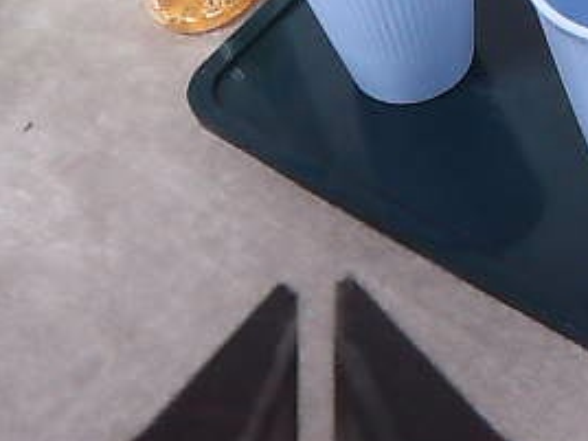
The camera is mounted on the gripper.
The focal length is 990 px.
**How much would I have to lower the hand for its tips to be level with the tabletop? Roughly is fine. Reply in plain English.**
I'd estimate 21 cm.

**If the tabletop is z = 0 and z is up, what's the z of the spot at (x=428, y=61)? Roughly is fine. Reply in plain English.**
It's 3 cm up.

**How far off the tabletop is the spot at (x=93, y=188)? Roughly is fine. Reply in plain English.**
It's 0 cm up.

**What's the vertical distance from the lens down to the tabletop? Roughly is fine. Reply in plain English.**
The camera is at 32 cm.

